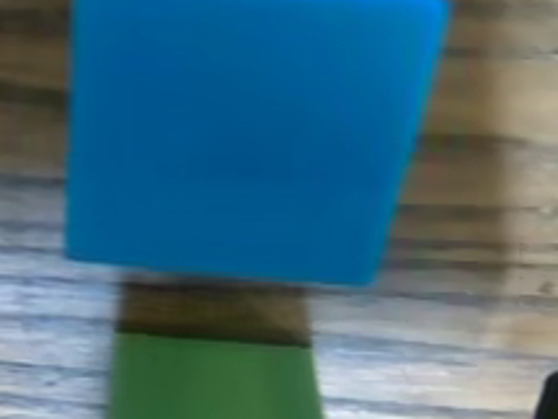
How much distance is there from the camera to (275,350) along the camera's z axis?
0.112m

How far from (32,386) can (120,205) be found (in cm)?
5.7

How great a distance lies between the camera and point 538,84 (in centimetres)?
9.6

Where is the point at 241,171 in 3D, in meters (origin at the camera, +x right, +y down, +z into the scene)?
(-0.003, -0.003, 0.066)

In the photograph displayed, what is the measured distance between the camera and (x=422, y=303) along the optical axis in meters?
0.112

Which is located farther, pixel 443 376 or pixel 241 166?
pixel 443 376

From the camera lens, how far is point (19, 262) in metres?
0.102

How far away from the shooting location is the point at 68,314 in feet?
0.352

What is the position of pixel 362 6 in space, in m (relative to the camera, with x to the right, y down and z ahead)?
(0.006, -0.014, 0.060)

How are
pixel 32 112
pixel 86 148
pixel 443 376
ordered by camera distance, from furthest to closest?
1. pixel 443 376
2. pixel 32 112
3. pixel 86 148

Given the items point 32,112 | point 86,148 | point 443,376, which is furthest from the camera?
point 443,376

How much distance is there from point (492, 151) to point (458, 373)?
3.4 cm

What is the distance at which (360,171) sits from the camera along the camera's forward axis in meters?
0.067

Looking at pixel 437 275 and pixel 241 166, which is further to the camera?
pixel 437 275

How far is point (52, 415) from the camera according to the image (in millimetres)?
117

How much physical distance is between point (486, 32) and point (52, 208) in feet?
0.170

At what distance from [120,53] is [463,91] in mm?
47

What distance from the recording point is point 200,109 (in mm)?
63

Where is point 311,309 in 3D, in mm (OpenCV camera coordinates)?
(4, 12, 110)

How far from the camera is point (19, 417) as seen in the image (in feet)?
0.383

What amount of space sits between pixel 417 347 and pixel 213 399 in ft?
0.094
